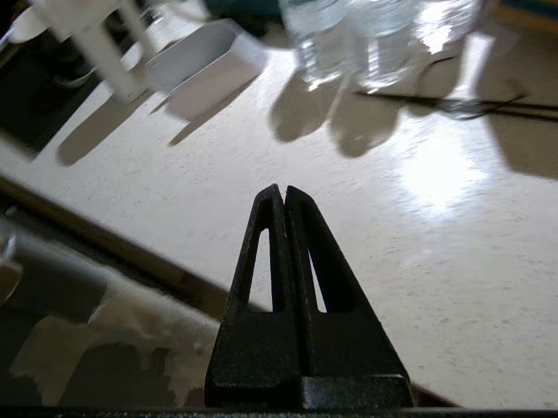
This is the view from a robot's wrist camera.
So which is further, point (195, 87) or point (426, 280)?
point (195, 87)
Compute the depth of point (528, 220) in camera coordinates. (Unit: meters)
roughly 0.353 m
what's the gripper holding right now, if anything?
nothing, it's empty
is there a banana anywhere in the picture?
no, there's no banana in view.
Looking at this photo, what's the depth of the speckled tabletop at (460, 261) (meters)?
roughly 0.351 m
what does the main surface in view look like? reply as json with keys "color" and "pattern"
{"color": "off-white", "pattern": "speckled"}
